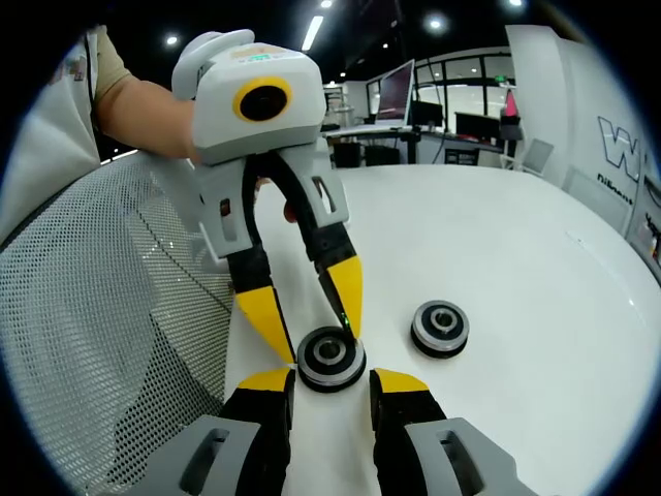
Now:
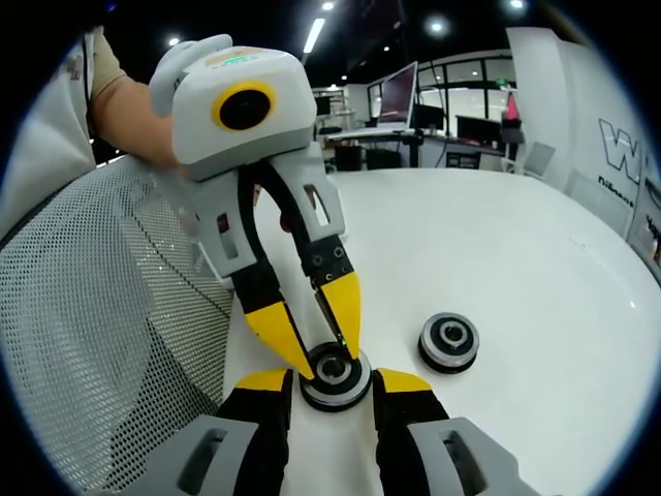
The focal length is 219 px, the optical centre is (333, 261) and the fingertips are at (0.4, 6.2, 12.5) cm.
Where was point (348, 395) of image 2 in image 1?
[343, 375]
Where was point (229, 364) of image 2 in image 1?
[231, 359]
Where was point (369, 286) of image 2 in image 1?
[365, 276]
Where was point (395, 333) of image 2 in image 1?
[388, 320]
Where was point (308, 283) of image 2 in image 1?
[312, 268]
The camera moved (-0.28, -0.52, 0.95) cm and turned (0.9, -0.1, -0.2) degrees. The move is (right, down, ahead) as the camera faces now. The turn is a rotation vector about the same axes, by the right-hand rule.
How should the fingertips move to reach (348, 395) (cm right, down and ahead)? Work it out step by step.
Match in image 1: (343, 375)
Lens distortion: too large to triangulate
Estimated depth ≈ 10.1 cm
Right of the camera ≈ 0.8 cm
Down from the camera ≈ 7.1 cm
Offset = (right, down, depth) − fingertips = (0.8, 7.1, 10.1) − (0.4, 6.2, 12.5) = (0.4, 0.9, -2.4) cm
Would closing now pinch that exact spot? yes
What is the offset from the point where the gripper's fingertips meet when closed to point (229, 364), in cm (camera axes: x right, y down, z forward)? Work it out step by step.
Match in image 1: (231, 359)
Lens distortion: too large to triangulate
Estimated depth ≈ 13.7 cm
Right of the camera ≈ -7.7 cm
Down from the camera ≈ 7.6 cm
Offset = (right, down, depth) − fingertips = (-7.7, 7.6, 13.7) − (0.4, 6.2, 12.5) = (-8.1, 1.4, 1.2) cm
Would closing now pinch that exact spot? no
